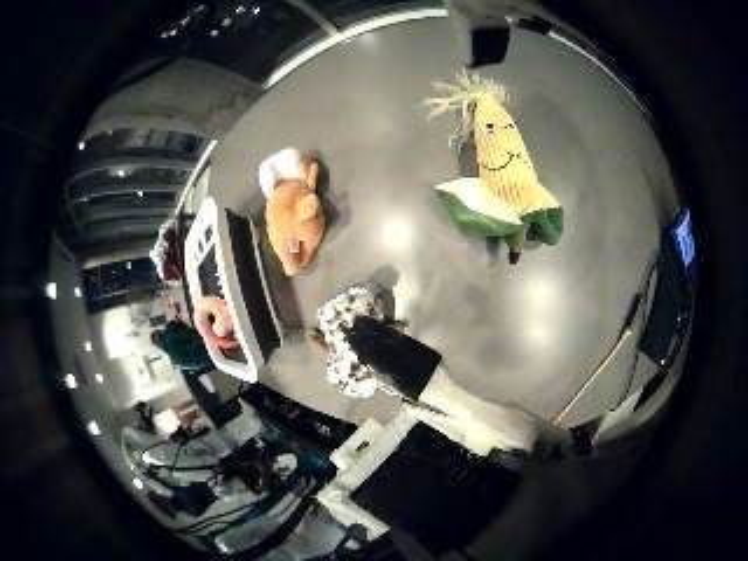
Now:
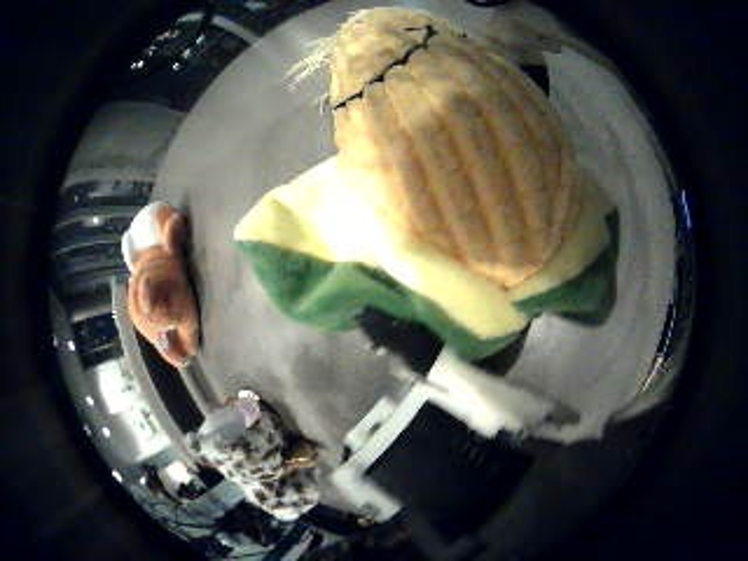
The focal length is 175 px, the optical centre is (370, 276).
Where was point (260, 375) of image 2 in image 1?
[380, 271]
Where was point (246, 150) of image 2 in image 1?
[395, 143]
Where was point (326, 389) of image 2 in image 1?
[430, 273]
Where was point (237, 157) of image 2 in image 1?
[386, 144]
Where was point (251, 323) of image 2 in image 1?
[387, 237]
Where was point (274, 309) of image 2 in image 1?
[410, 229]
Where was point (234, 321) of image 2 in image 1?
[370, 237]
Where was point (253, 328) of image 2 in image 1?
[388, 240]
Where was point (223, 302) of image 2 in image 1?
[361, 226]
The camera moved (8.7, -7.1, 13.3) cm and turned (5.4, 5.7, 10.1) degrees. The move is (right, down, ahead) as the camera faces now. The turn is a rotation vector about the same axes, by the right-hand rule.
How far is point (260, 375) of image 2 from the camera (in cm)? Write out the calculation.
Match in image 1: (380, 271)
Lens distortion: too large to triangulate
Depth ≈ 12.7 cm
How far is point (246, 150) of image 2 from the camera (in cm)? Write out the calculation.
Match in image 1: (395, 143)
Lens distortion: too large to triangulate
Depth ≈ 10.8 cm
